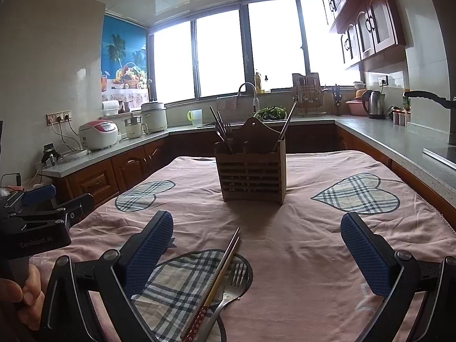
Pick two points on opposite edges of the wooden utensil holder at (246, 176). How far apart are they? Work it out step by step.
True size ≈ 15.2 cm
Opposite edges: (219, 178), (285, 171)
Apparent size = √((285 − 219)² + (178 − 171)²) = 66 px
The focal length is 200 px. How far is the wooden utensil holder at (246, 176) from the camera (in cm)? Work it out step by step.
Depth = focal length × true size / apparent size = 200 × 15.2 / 66 = 46.1 cm
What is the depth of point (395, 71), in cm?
122.9
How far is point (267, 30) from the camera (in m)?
2.059
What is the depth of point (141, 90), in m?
2.215
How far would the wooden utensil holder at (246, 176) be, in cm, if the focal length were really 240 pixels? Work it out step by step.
Depth = focal length × true size / apparent size = 240 × 15.2 / 66 = 55.3 cm
